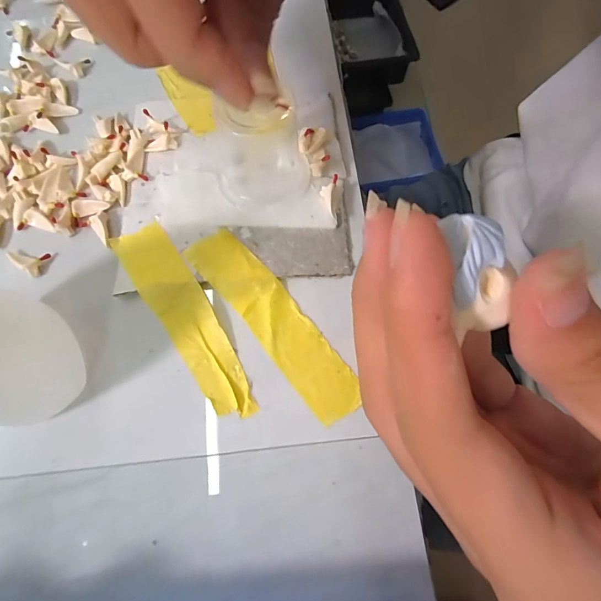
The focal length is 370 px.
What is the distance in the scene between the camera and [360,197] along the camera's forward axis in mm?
155

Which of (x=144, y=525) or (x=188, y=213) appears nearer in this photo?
(x=144, y=525)

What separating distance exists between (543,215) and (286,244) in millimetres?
171

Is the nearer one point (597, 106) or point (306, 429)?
point (306, 429)

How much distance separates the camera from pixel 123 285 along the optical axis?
139 mm

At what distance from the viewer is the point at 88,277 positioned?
143 millimetres

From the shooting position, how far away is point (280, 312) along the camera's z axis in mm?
138

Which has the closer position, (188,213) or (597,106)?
(188,213)

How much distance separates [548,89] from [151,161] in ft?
0.818

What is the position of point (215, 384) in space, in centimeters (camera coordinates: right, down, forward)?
(-3.0, 3.0, 13.0)

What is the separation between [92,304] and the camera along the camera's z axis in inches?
5.40

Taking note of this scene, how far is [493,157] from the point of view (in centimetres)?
32.5

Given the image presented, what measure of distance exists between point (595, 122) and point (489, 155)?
11.7 cm

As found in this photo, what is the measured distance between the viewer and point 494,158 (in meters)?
0.324

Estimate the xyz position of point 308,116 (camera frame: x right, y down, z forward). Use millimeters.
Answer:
(4, -83, 165)

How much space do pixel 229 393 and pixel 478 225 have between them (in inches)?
3.71

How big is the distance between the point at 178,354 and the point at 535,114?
0.900 feet

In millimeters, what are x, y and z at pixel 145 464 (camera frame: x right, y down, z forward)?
(-51, 54, 122)

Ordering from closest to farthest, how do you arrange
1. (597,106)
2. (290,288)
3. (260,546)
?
(260,546), (290,288), (597,106)

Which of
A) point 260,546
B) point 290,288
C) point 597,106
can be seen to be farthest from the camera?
point 597,106

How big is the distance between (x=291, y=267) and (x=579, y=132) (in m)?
0.212

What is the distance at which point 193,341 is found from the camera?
5.28 inches

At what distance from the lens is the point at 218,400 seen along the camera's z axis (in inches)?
5.04
